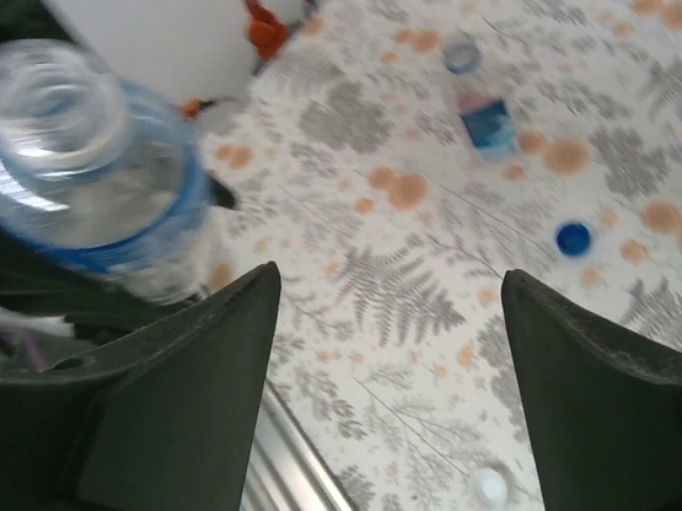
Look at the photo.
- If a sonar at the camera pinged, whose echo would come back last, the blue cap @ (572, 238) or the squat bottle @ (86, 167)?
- the blue cap
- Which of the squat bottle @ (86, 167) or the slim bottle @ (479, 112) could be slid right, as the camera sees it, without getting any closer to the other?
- the slim bottle
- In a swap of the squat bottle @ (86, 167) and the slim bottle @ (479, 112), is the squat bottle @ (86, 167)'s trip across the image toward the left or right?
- right
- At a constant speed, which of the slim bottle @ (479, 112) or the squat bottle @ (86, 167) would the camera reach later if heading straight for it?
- the slim bottle
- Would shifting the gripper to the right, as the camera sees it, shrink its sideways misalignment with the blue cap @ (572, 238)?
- yes
